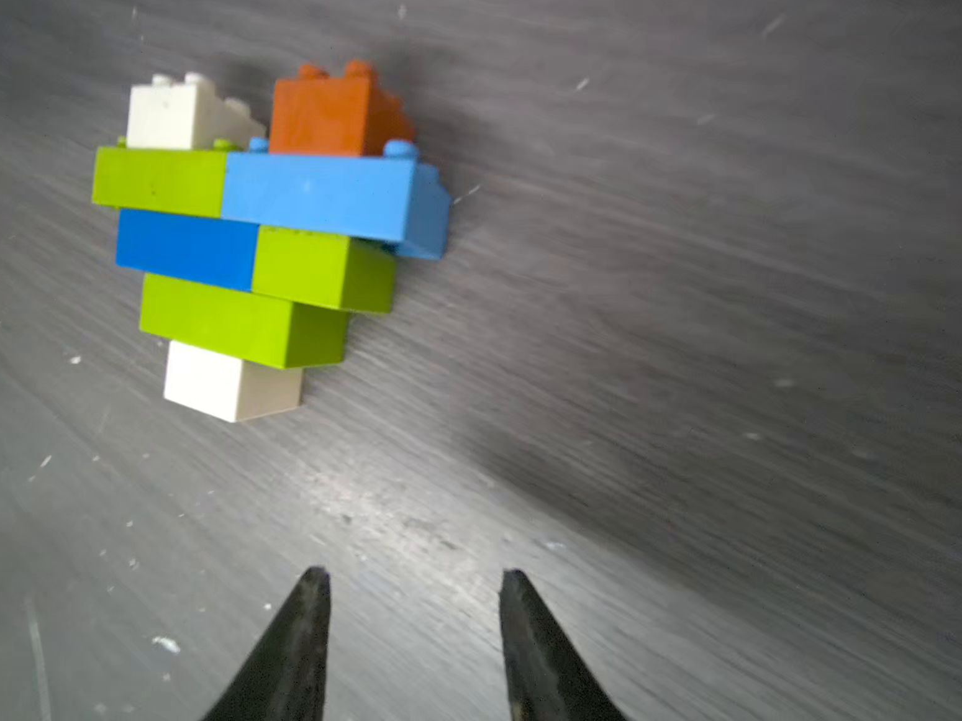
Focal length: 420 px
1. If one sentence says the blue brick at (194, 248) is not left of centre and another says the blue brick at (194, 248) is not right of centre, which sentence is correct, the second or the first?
the second
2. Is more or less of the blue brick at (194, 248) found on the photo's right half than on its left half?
less
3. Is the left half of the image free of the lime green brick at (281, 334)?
no
